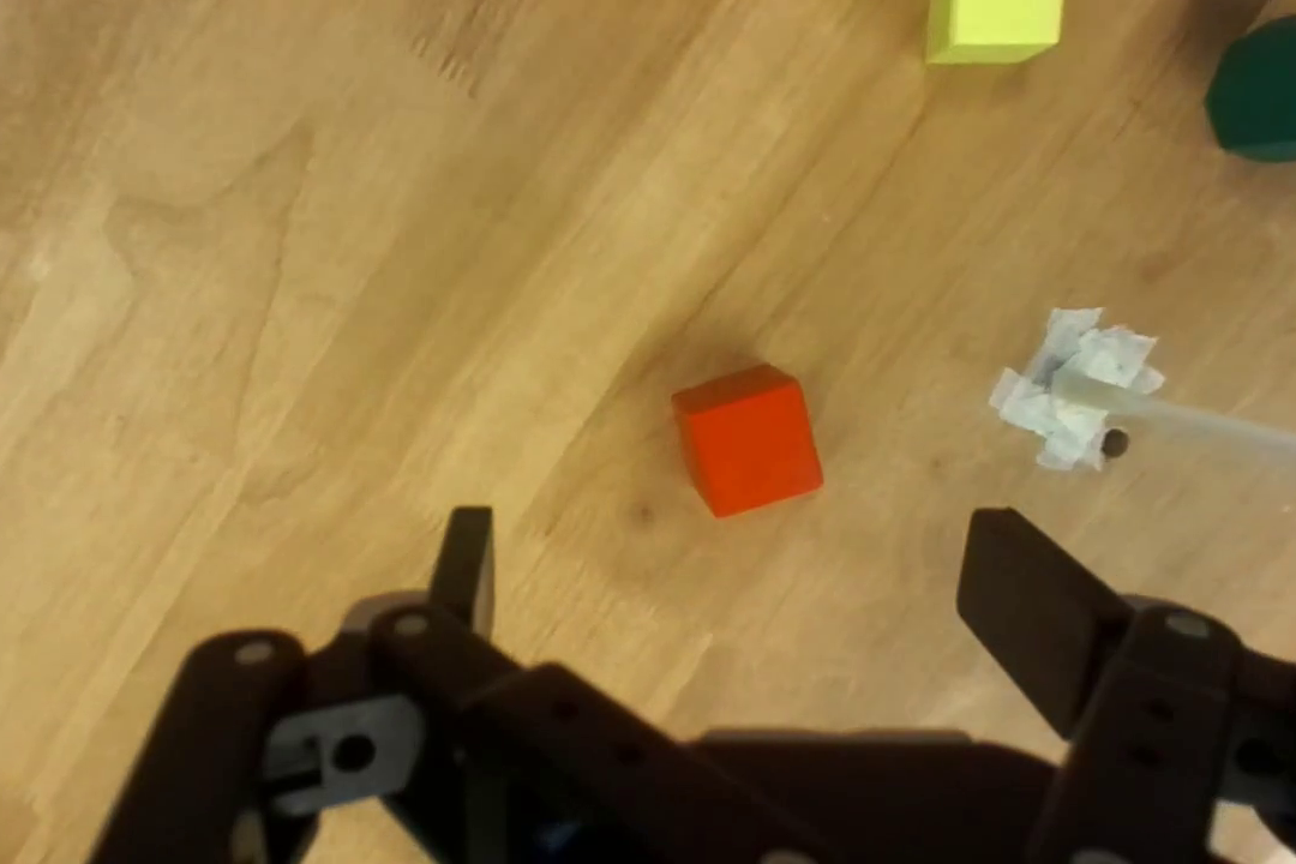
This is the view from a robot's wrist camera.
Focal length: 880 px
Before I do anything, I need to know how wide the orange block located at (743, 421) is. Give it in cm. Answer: Maybe 3.4 centimeters.
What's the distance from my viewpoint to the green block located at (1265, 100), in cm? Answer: Its depth is about 23.8 centimeters.
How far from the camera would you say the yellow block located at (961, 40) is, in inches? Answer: 8.8 inches or so.
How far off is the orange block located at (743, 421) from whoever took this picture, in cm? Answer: That's 23.9 centimeters.
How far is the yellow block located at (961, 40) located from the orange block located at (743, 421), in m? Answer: approx 0.110 meters
